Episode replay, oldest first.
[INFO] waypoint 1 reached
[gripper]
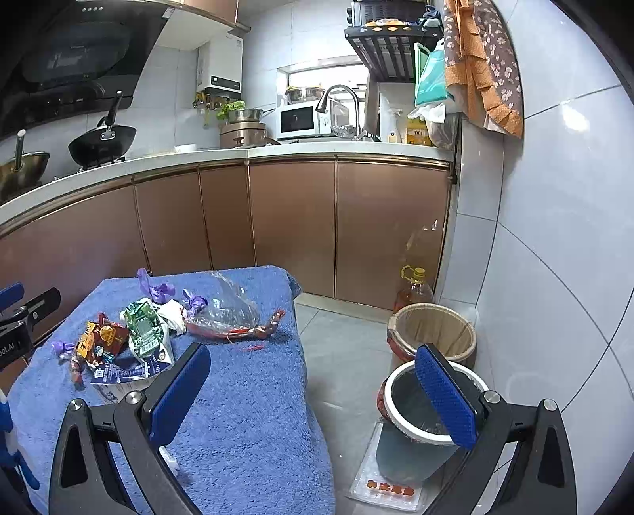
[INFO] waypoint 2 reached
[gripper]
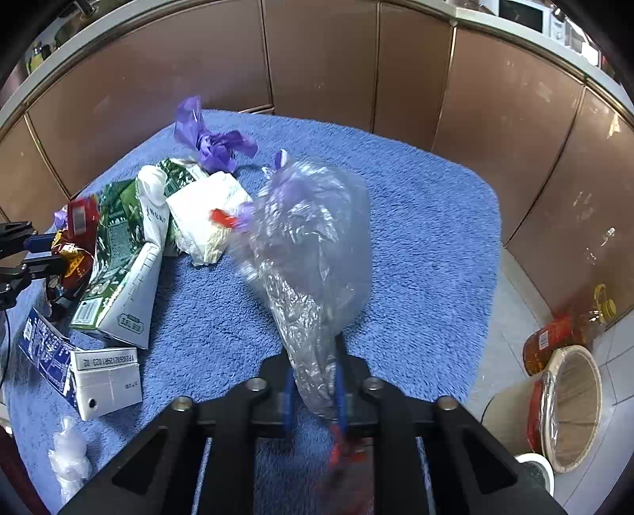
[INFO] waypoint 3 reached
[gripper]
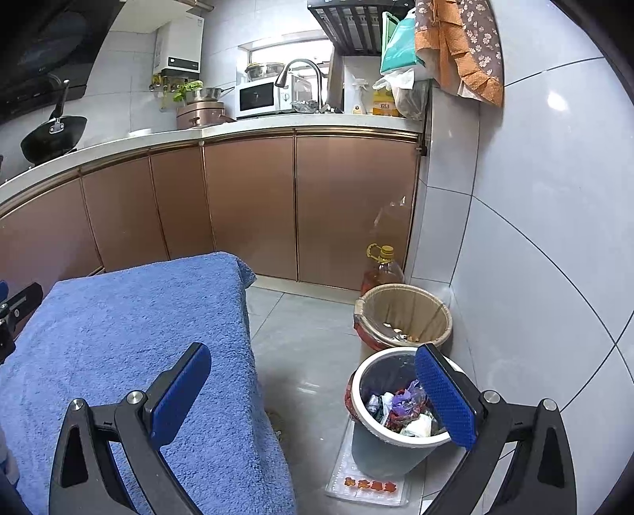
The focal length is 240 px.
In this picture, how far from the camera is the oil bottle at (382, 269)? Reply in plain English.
Roughly 86.1 cm.
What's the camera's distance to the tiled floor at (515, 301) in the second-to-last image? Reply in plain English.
Approximately 62.2 cm.
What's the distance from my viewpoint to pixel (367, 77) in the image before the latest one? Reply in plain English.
It's about 48.5 cm away.
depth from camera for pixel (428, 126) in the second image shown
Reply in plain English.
It's 69.2 cm away.
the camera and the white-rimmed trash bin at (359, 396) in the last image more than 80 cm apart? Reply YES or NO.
NO
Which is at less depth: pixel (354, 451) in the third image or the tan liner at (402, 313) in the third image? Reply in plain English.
It looks like pixel (354, 451) in the third image is nearer.
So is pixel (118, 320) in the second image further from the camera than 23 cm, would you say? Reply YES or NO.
NO
